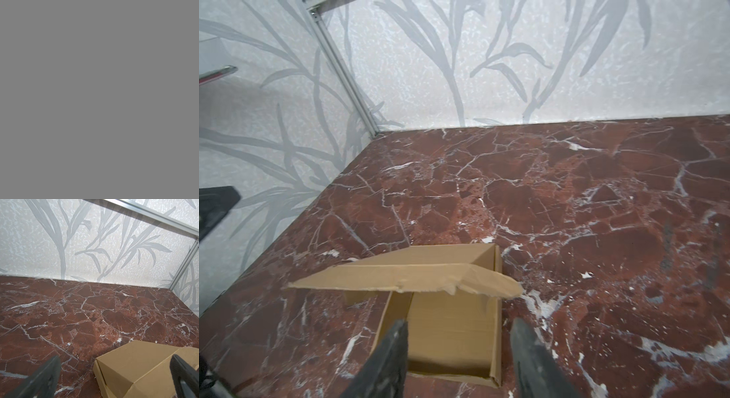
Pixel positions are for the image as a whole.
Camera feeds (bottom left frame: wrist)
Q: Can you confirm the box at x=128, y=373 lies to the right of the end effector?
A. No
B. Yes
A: B. Yes
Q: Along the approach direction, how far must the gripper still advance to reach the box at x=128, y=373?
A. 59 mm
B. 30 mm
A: A. 59 mm
